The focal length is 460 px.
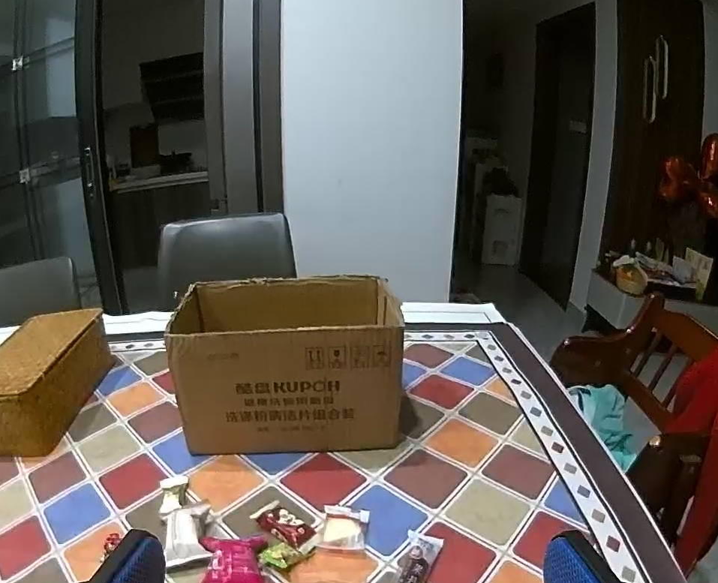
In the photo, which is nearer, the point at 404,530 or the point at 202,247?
the point at 404,530

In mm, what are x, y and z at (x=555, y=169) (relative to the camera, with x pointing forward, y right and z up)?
(3134, 1420, 954)

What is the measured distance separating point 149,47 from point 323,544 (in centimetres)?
393.2

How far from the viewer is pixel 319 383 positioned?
0.444 meters

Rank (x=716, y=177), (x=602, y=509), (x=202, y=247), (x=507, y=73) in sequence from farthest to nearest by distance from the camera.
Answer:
1. (x=507, y=73)
2. (x=716, y=177)
3. (x=202, y=247)
4. (x=602, y=509)

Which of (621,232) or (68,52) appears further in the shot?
(621,232)

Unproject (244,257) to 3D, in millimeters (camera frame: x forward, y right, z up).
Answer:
(1248, -312, 99)

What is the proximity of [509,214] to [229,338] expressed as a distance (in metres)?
3.545

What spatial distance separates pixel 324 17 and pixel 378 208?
0.706 metres

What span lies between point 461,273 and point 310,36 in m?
2.448

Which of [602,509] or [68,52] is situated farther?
[68,52]

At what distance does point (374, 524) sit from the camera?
1.255 feet

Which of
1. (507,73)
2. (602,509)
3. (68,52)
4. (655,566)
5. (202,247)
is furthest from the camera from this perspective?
(507,73)

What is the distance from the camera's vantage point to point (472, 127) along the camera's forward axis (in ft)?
13.300

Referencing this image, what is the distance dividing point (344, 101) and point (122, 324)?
102.7cm

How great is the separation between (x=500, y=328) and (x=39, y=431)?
74.3 centimetres

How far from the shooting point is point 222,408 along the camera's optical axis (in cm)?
44.6

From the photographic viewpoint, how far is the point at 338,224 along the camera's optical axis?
1.612 metres

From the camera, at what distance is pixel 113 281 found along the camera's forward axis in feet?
5.633

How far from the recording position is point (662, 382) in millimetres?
1988

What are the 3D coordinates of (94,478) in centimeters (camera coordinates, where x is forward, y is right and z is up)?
(42.2, -29.7, -19.2)

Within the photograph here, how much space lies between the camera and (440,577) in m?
0.324

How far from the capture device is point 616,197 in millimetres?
2336
